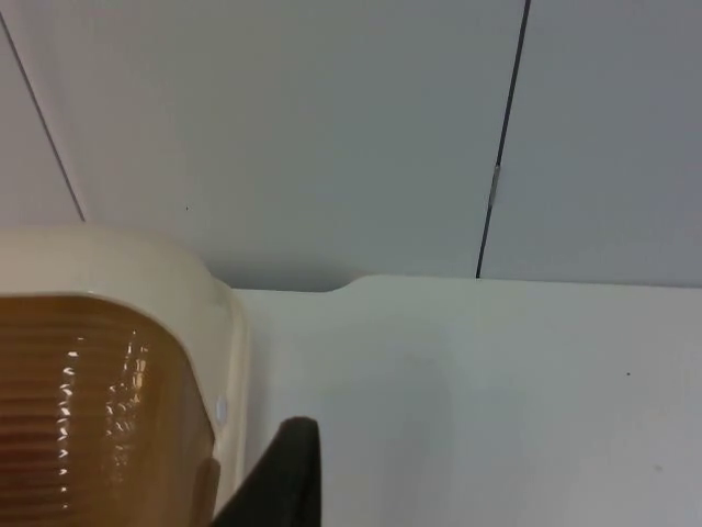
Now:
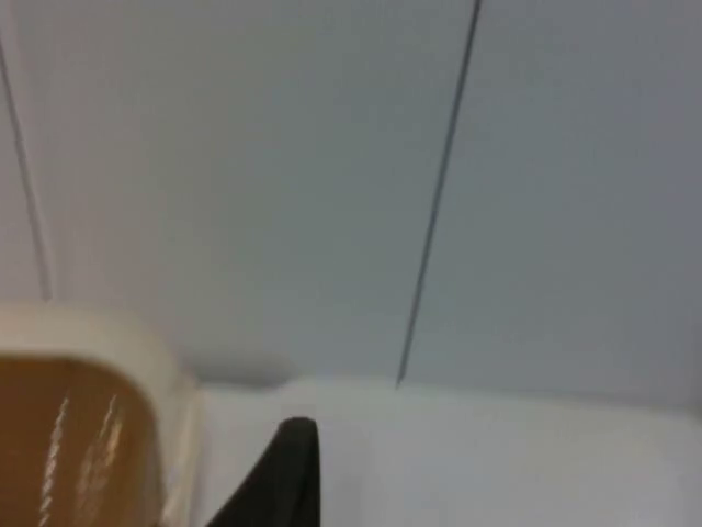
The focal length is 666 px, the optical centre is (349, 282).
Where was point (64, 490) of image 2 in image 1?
[85, 439]
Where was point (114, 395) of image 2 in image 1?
[133, 333]
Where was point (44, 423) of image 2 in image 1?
[53, 364]
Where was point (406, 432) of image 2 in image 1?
[486, 334]
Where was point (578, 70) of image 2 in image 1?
out of view
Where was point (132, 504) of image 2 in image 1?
[168, 447]
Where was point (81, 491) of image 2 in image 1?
[106, 439]
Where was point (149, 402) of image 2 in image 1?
[177, 332]
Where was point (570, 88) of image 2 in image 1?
out of view
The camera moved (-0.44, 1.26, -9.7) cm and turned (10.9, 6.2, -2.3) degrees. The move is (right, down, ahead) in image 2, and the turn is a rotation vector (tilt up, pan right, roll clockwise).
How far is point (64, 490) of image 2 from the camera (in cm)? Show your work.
Match in image 1: (85, 439)
Lens distortion: small
With the camera's turn undone = (85, 439) rotated by (-10.9, -6.2, 2.3) degrees = (-34, 580)
Shift in x = -34 - 64 = -98 px
Pixels from centre = -34 - 349 = -383 px
Depth = (focal length · move right - pixels from centre · move ahead) / shift = (666 · (-0.44) - (-383) · (-9.7)) / (-98) = (-293.04 - 3715.1) / (-98) = -4008.14 / (-98) = 40.9 cm
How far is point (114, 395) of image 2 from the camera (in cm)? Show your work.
Match in image 1: (133, 333)
Lens distortion: small
With the camera's turn undone = (133, 333) rotated by (-10.9, -6.2, 2.3) degrees = (36, 458)
Shift in x = 36 - 114 = -78 px
Pixels from centre = 36 - 349 = -313 px
Depth = (focal length · move right - pixels from centre · move ahead) / shift = (666 · (-0.44) - (-313) · (-9.7)) / (-78) = (-293.04 - 3036.1) / (-78) = -3329.14 / (-78) = 42.7 cm
